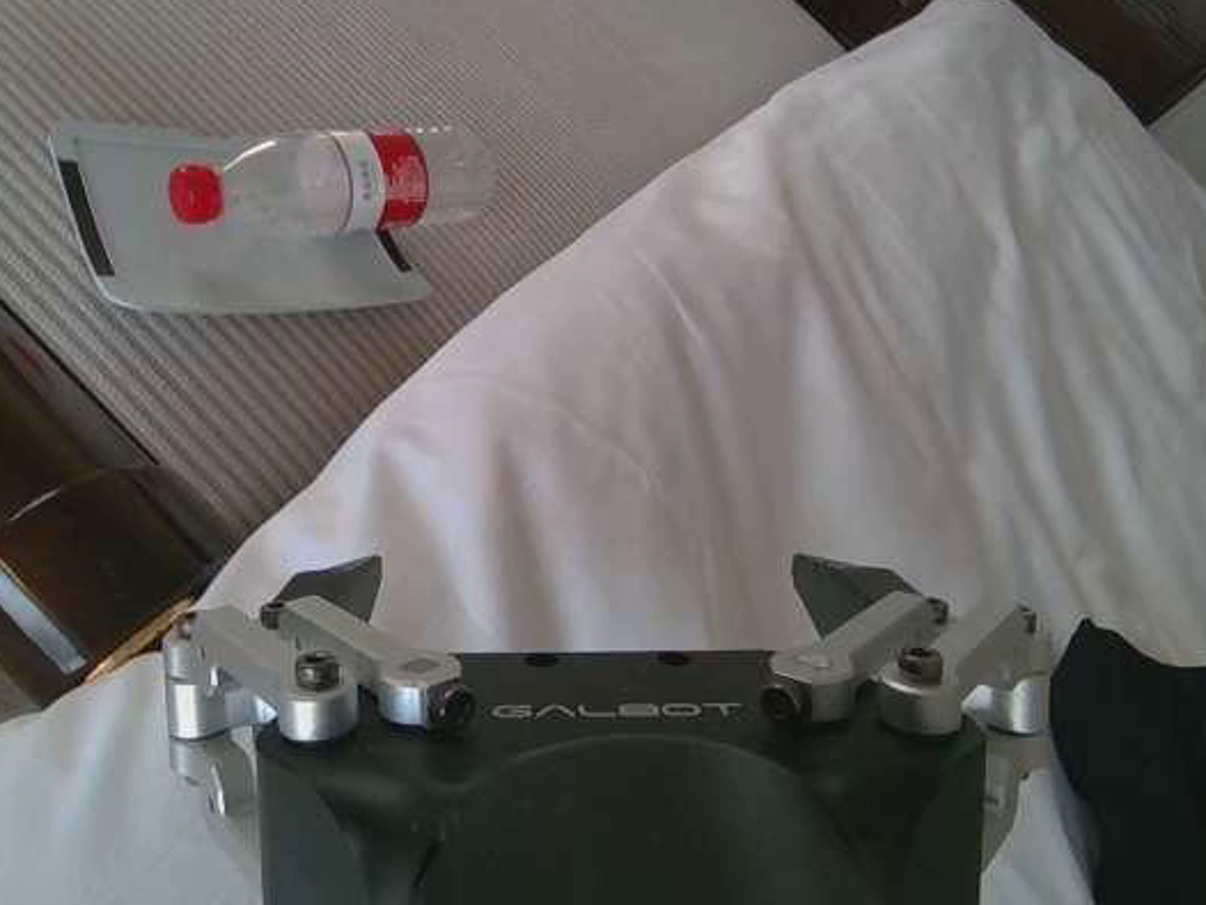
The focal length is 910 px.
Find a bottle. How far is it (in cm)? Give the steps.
Position in the image: (319, 182)
Opposite edges: (327, 132), (335, 235)
Apparent size = √((335 - 327)² + (235 - 132)²) = 103 px
True size ≈ 6.1 cm
Depth = focal length · true size / apparent size = 910 · 6.1 / 103 = 53.9 cm
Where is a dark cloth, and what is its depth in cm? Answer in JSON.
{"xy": [1161, 745], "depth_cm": 34.3}
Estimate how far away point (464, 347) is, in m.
0.36
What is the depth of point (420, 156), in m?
0.57
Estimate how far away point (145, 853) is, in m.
0.18
